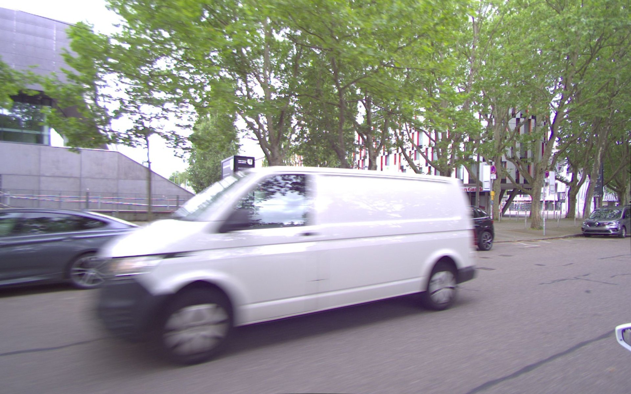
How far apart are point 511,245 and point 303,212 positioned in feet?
37.7

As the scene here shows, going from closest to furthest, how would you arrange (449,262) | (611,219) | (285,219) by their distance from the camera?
(285,219), (449,262), (611,219)

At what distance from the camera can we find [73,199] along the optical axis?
29.3 meters

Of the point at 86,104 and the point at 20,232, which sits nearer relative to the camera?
the point at 20,232

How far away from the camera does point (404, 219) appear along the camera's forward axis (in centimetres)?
437

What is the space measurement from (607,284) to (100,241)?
961cm

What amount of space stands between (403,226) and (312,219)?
4.14ft

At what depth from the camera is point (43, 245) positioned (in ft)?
18.5

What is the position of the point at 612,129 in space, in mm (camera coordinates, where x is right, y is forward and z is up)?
(37178, 40829, 8525)

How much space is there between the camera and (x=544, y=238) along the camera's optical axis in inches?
603

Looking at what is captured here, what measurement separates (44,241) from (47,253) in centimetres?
22

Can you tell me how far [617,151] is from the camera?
149 ft

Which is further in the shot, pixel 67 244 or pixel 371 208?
pixel 67 244

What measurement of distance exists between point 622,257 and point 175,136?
56.8 ft

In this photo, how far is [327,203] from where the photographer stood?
4141 millimetres

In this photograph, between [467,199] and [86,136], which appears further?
[86,136]

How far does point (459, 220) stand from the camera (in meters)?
4.93

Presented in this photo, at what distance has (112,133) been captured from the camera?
1700cm

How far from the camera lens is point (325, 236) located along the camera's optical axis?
3.74m

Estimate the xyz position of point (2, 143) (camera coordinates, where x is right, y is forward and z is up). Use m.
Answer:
(-26.24, 26.91, 4.45)

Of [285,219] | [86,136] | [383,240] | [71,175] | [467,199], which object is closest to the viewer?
[285,219]

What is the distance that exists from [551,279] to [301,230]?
19.2 feet

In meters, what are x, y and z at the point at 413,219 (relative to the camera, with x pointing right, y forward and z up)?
(1.33, 4.47, -0.27)
